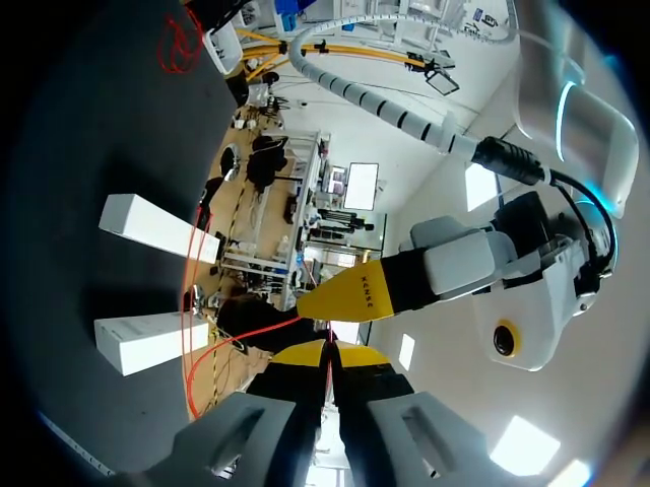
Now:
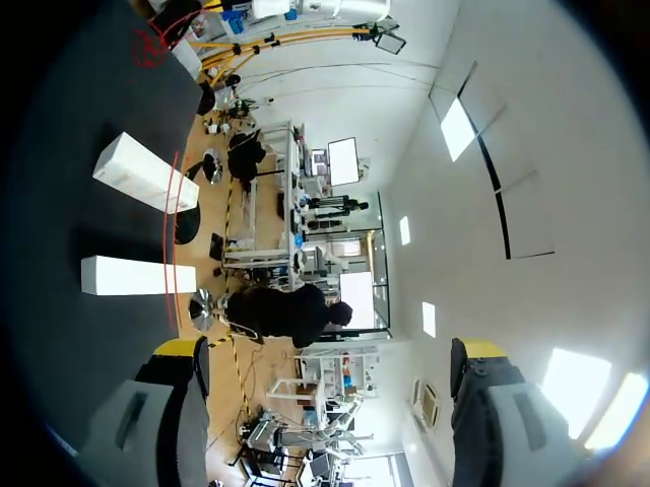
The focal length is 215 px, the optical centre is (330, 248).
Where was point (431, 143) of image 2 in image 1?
[450, 185]
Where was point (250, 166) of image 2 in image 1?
[268, 174]
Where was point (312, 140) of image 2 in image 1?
[335, 154]
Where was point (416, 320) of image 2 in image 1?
[394, 348]
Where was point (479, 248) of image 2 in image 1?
[471, 302]
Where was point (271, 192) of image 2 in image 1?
[283, 194]
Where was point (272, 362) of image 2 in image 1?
[247, 361]
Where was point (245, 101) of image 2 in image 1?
[277, 99]
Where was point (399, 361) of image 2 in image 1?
hidden
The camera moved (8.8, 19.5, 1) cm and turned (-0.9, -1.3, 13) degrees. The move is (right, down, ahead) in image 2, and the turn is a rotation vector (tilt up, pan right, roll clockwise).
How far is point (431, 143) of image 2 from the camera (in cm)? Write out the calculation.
In image 1: (450, 185)
Lens distortion: too large to triangulate
Estimated depth ≈ 272.2 cm
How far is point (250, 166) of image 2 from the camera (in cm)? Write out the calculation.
In image 1: (268, 174)
Lens distortion: too large to triangulate
Estimated depth ≈ 178.9 cm
